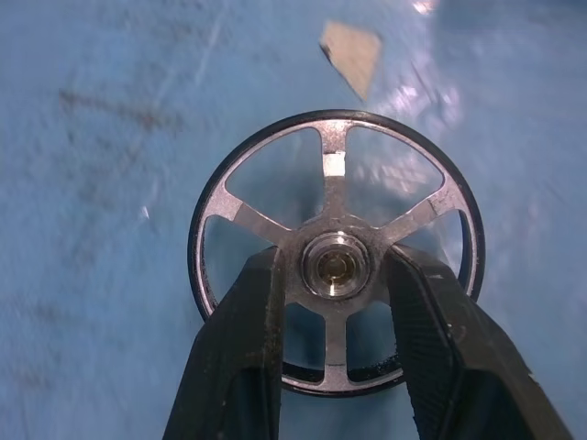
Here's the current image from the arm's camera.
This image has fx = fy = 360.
depth reading for pixel (281, 125): 0.11 meters
extra camera distance the small silver five-spoked rotor near (334, 267) compared to pixel (240, 302): 0.03 meters
pixel (369, 126) z distance from camera: 0.11 meters
depth of pixel (49, 408): 0.13 meters
range to pixel (411, 84): 0.14 meters
camera-to-pixel (64, 351) distance: 0.13 meters
lens-to-pixel (510, 22) distance: 0.14 meters
